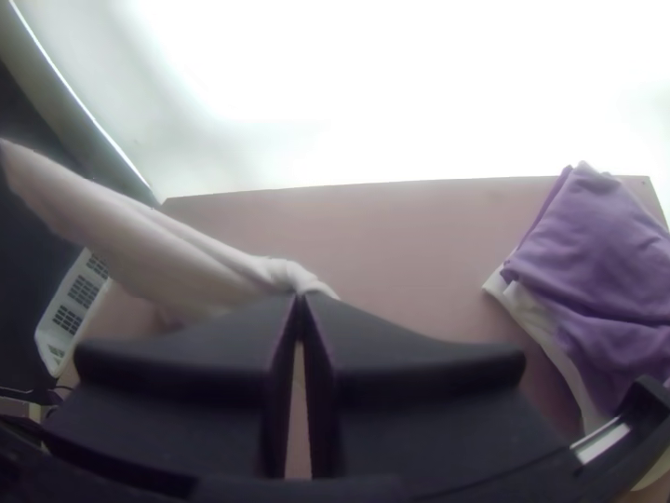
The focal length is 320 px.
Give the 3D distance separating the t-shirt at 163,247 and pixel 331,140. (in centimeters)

62 centimeters.

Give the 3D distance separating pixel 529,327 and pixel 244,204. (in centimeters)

62 centimeters.

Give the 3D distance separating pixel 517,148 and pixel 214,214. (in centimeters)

70 centimeters.

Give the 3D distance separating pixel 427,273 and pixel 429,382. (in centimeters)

41 centimeters.

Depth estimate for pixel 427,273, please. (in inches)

17 inches.

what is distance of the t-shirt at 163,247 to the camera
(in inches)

5 inches.

